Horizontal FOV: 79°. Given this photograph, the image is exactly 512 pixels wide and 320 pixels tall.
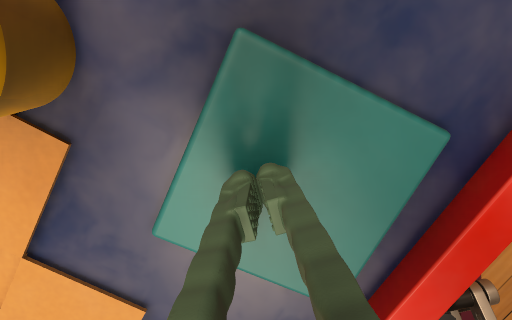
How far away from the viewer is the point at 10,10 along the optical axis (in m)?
0.13

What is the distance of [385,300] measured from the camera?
0.693ft

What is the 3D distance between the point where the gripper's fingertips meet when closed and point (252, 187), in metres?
0.01

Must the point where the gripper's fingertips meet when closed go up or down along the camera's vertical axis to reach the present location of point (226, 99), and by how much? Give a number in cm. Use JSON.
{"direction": "up", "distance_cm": 5.0}

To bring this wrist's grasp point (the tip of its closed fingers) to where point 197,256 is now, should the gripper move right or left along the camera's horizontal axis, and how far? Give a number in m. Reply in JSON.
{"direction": "left", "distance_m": 0.022}

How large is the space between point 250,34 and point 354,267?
0.16 meters

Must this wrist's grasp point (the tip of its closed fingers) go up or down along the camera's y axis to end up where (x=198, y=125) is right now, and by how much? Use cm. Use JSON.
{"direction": "up", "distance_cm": 3.6}

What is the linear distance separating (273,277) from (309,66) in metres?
0.14

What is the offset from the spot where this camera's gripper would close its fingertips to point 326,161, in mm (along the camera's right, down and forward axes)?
(40, -15, 15)

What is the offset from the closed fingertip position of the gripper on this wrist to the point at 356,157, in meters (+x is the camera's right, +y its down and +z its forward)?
(0.058, -0.018, 0.014)

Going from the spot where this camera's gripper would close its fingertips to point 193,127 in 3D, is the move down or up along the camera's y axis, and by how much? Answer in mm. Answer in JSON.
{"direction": "up", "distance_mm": 36}

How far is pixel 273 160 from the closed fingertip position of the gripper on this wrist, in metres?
0.02

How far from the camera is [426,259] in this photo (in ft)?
0.65

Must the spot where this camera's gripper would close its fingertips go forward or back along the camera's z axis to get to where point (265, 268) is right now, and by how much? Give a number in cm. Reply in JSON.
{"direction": "forward", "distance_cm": 3.7}

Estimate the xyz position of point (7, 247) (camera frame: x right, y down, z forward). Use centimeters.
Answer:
(-16.4, 5.8, 20.6)

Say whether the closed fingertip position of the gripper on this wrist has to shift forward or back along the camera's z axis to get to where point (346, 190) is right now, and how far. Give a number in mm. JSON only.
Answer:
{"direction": "forward", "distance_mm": 20}

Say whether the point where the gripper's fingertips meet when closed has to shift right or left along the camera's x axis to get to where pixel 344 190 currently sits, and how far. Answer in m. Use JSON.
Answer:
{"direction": "right", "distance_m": 0.053}

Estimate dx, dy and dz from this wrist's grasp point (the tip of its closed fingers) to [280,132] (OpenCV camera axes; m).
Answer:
(0.012, -0.032, 0.009)

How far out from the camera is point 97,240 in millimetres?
212

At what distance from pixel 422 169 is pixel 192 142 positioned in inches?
5.46
